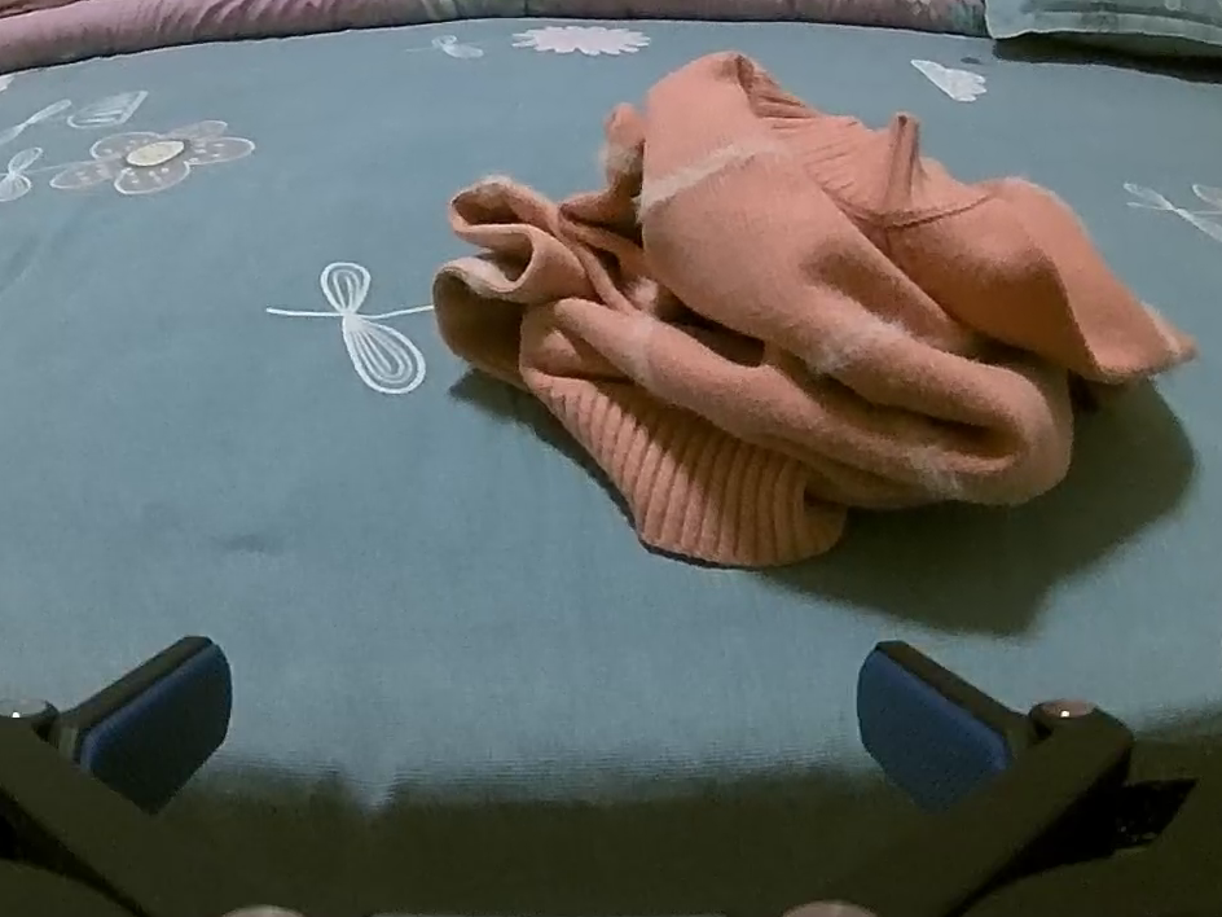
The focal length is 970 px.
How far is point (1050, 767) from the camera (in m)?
0.080
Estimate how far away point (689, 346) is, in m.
0.338
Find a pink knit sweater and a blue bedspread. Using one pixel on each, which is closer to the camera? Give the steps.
Pink knit sweater: pixel (783, 327), depth: about 30.1 cm
Blue bedspread: pixel (13, 391), depth: about 44.5 cm
Compare the depths: 30.1 < 44.5
Closer to the camera: pink knit sweater
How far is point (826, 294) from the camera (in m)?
0.299
